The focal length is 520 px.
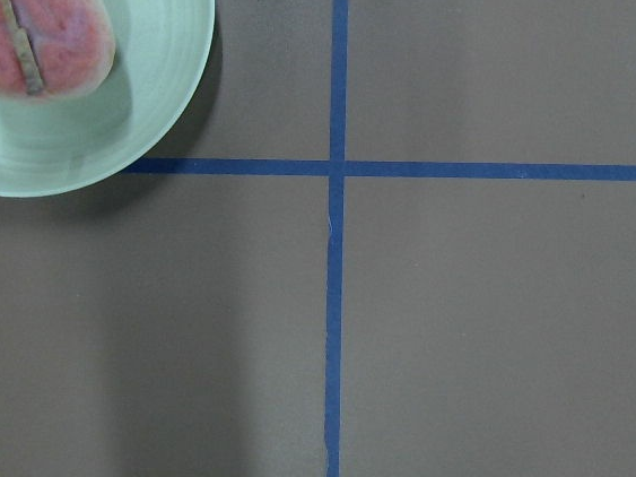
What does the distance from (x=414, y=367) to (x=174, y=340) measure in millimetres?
161

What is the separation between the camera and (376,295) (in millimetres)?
350

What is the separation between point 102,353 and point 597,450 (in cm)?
34.3

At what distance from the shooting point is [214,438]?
0.35 meters

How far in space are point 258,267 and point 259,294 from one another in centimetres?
1.8

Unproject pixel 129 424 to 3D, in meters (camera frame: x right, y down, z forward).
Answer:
(-0.125, 0.123, 0.348)

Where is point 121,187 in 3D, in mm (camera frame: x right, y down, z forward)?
(-129, -34, 342)

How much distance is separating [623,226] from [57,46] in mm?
365

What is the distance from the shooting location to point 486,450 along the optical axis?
357mm

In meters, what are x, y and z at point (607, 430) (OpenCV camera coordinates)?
(0.200, 0.132, 0.359)

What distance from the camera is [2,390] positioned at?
13.57 inches

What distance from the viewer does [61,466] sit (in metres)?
0.35

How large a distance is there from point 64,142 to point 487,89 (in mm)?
277

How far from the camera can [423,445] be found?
1.167 ft

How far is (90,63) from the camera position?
11.07 inches

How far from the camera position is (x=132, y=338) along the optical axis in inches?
13.63

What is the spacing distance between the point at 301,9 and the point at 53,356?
11.05 inches

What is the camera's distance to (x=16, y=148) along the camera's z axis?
1.076ft
